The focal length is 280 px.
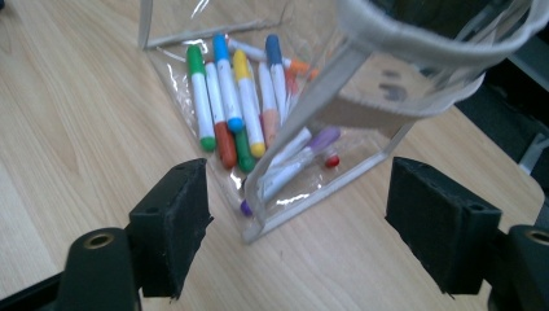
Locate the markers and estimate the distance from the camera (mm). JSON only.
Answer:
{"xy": [233, 97], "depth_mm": 288}

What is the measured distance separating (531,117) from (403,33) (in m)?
2.278

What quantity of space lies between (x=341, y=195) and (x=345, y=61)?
0.218 metres

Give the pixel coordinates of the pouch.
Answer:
(311, 130)

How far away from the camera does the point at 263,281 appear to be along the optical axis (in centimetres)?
23.2

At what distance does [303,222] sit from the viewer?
0.268 metres

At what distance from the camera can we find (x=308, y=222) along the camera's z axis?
27.0 centimetres

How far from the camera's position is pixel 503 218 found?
0.349 m

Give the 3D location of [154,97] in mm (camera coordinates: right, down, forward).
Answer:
(-122, -59, 286)

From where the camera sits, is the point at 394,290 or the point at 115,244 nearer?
the point at 115,244

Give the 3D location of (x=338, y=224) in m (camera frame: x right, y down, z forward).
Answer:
(0.064, 0.068, 0.277)

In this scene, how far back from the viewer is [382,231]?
0.288 meters

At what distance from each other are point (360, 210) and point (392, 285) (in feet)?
0.246

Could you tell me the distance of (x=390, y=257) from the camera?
0.277m

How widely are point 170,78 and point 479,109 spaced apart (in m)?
1.914

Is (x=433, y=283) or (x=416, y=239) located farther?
(x=433, y=283)

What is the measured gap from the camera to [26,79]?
25.6cm

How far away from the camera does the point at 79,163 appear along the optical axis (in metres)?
0.234

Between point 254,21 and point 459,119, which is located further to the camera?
point 459,119
